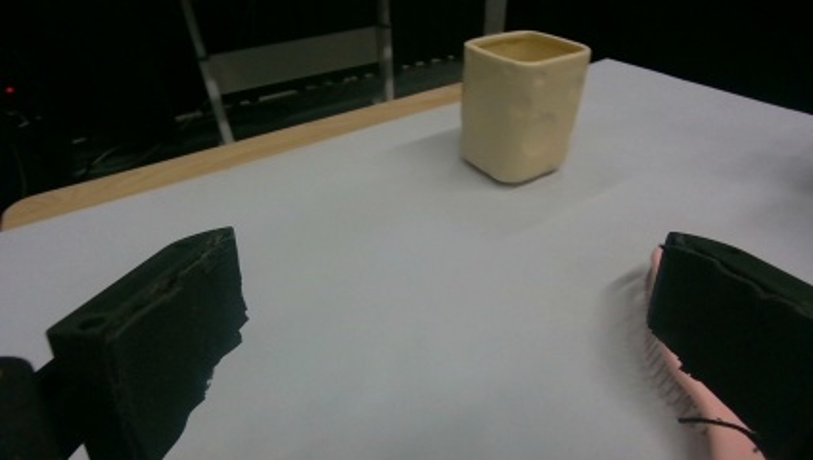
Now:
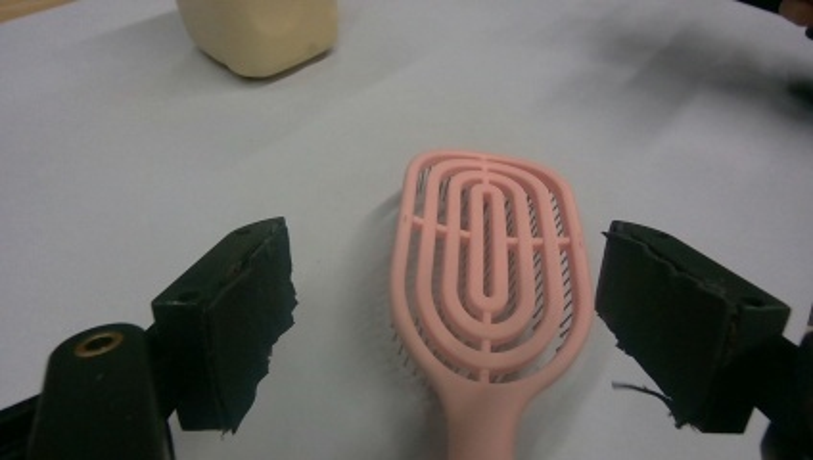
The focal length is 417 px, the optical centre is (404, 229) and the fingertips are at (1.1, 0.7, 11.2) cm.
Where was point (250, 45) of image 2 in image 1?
[514, 161]
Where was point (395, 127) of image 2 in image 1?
[617, 227]
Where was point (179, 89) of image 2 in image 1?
[450, 186]
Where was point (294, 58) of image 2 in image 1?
[536, 172]
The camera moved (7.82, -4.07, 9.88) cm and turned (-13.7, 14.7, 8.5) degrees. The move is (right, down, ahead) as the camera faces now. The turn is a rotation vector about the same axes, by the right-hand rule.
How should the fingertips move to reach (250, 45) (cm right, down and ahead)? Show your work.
Match in image 1: (514, 161)
Lens distortion: small
Corrected for the turn = (514, 161) rotated by (13.7, -14.7, -8.5) degrees = (389, 48)
Shift in x = 389 - 250 = 139 px
Pixels from centre = 389 - 404 = -15 px
Depth = (focal length · move right - pixels from centre · move ahead) / shift = (417 · 7.82 - (-15) · 9.88) / 139 = (3260.94 - (-148.2)) / 139 = 3409.14 / 139 = 24.5 cm
Right of the camera ≈ -9.2 cm
Down from the camera ≈ -11.0 cm
From the fingertips = (right, down, depth) - fingertips = (-9.2, -11.0, 24.5) - (1.1, 0.7, 11.2) = (-10.3, -11.7, 13.3) cm
Between the fingers? no
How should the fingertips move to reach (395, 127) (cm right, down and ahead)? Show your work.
Match in image 1: (617, 227)
Lens distortion: small
Corrected for the turn = (617, 227) rotated by (13.7, -14.7, -8.5) degrees = (491, 107)
Shift in x = 491 - 395 = 96 px
Pixels from centre = 491 - 404 = 87 px
Depth = (focal length · move right - pixels from centre · move ahead) / shift = (417 · 7.82 - 87 · 9.88) / 96 = (3260.94 - 859.56) / 96 = 2401.38 / 96 = 25.0 cm
Right of the camera = (x - centre x) · depth / focal length = (395 - 404) · 25.0 / 417 = -0.5 cm
Down from the camera = (y - centre y) · depth / focal length = (127 - 229) · 25.0 / 417 = -6.1 cm
From the fingertips = (right, down, depth) - fingertips = (-0.5, -6.1, 25.0) - (1.1, 0.7, 11.2) = (-1.6, -6.8, 13.8) cm
Between the fingers? no
